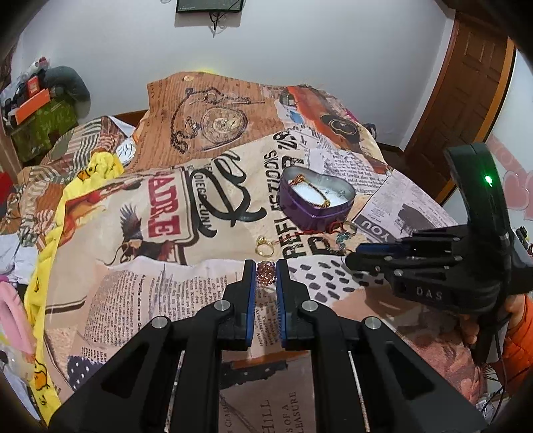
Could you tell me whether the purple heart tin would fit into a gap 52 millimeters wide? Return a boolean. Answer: False
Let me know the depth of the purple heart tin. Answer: Approximately 214 millimeters.
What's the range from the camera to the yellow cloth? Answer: Approximately 373 millimeters.
